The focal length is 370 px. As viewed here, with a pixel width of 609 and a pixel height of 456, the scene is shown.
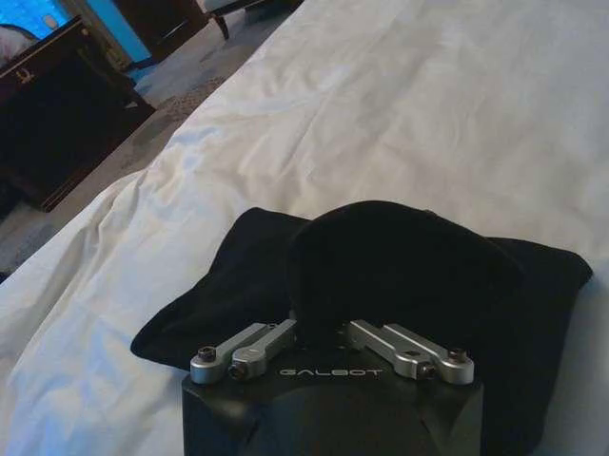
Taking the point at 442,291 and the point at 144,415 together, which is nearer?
the point at 442,291

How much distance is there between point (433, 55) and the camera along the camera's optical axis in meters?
0.437

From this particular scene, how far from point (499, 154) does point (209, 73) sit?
128.44 inches

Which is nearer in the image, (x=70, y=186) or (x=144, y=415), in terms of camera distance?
(x=144, y=415)

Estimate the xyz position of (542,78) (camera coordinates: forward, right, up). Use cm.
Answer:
(33.6, 22.1, 13.9)

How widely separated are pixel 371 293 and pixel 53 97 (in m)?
3.263

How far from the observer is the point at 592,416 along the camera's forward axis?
0.179 metres

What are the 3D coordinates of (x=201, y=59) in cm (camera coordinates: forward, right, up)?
(359.8, -96.2, 167.1)

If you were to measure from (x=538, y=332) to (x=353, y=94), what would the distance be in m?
0.340

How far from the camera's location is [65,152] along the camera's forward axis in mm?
2837

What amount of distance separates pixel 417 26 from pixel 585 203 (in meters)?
0.359

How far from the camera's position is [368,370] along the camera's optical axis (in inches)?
4.94

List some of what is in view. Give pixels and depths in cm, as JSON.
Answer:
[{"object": "black fabric", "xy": [400, 266], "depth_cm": 19.2}]

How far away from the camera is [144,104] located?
3132 mm

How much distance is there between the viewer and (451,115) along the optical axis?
1.194 feet

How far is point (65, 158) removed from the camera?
2.843 meters

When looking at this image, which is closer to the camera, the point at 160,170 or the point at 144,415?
the point at 144,415

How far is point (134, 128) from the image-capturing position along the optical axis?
3143 mm
